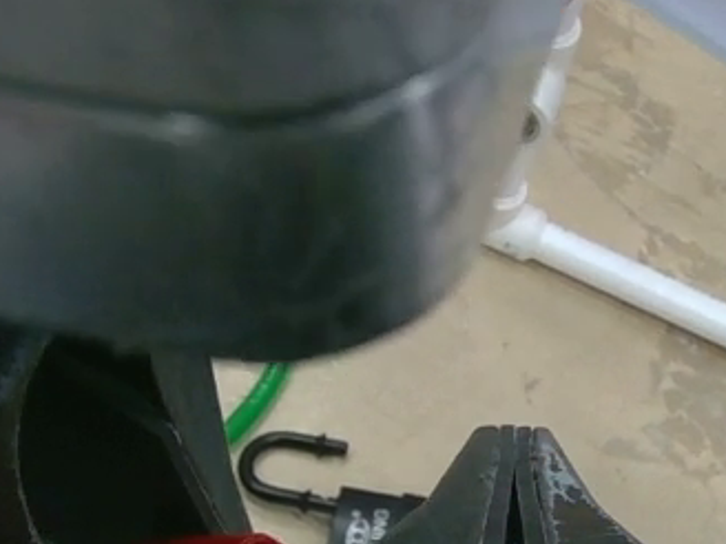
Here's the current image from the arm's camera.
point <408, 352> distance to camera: 21.5 inches
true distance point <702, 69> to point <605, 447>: 13.1 inches
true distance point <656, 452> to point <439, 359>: 5.3 inches
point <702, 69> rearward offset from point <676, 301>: 5.9 inches
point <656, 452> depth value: 20.8 inches
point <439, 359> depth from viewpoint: 21.5 inches
